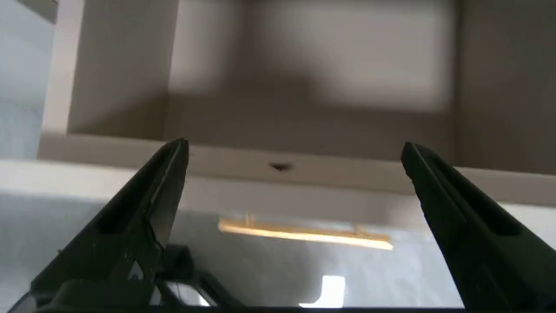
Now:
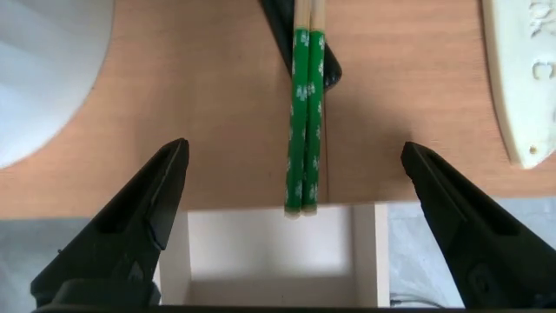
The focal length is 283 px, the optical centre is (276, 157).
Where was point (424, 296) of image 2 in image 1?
out of view
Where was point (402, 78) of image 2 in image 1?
out of view
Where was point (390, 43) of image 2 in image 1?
out of view
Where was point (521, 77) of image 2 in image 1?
out of view
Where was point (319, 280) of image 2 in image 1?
out of view
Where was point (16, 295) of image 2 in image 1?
out of view
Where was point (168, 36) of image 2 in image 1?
out of view
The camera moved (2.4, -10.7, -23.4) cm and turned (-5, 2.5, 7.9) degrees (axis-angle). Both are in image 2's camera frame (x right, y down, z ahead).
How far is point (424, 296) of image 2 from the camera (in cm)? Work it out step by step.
Match in image 1: out of view, so can't triangulate
Depth ~ 85.0 cm
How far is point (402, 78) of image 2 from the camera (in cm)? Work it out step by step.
Match in image 1: out of view, so can't triangulate
Depth ~ 14.0 cm
